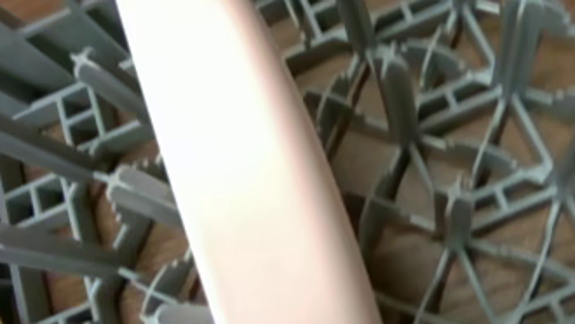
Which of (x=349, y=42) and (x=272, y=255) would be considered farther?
(x=349, y=42)

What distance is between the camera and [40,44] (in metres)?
0.290

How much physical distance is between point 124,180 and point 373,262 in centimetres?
11.7

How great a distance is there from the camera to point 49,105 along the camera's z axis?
1.046ft

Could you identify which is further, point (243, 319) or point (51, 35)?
point (51, 35)

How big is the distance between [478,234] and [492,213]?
0.038ft

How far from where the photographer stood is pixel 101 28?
0.290 metres

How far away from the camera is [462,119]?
0.263 metres

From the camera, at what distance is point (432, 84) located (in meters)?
0.273

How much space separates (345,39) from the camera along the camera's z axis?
0.289m

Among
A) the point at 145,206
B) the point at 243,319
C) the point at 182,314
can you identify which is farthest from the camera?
the point at 145,206

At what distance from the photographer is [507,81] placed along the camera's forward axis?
9.75 inches

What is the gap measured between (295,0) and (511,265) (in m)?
0.174

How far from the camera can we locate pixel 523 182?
0.803ft

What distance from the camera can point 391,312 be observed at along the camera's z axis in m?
0.248

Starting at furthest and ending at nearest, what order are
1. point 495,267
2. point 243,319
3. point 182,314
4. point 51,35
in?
point 51,35 > point 495,267 > point 182,314 > point 243,319

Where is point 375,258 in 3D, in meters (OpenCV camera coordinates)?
(0.041, 0.045, 0.259)

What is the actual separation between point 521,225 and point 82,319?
21.5 centimetres

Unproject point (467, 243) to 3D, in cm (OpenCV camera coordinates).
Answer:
(8.0, 3.6, 24.2)

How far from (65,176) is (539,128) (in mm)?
232

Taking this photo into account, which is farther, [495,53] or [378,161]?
[378,161]

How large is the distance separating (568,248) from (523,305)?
0.033 m

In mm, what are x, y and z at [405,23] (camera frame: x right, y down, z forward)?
(60, -70, 281)
